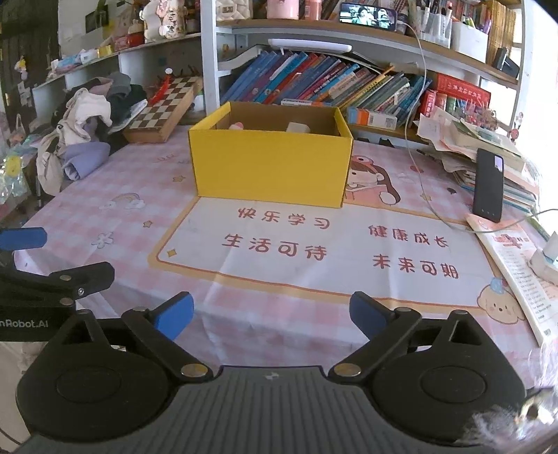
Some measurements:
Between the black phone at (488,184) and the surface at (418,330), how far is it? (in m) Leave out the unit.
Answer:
0.537
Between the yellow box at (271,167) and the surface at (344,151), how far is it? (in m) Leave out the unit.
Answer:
0.108
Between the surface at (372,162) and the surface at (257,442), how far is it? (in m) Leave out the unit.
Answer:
0.607
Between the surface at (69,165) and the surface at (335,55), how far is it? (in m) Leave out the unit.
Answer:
0.774
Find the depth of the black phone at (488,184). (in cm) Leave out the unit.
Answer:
39.8
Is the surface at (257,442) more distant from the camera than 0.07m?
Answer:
no
